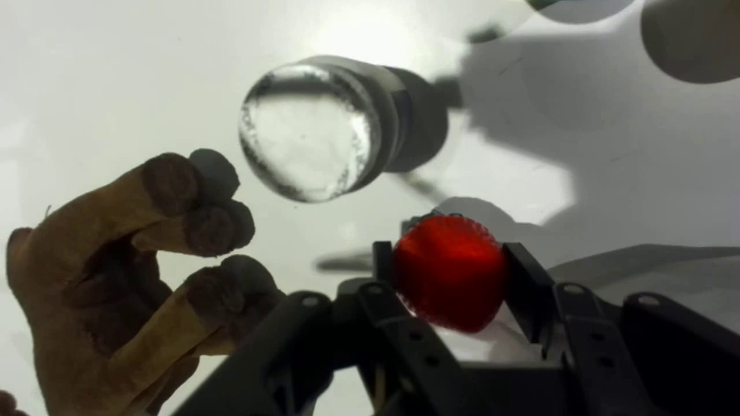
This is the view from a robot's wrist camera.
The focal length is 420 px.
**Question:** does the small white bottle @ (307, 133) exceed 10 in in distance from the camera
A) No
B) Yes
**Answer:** A

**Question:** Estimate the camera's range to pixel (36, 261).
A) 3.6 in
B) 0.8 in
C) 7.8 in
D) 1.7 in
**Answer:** C

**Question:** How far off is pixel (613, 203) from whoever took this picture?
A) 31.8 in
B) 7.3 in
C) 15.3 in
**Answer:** B

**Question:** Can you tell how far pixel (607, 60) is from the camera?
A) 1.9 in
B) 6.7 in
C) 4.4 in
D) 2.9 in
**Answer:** B

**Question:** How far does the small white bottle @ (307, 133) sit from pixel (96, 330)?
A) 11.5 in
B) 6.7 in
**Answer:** B

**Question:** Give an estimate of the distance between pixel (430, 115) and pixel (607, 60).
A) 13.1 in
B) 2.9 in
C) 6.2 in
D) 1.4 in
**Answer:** B

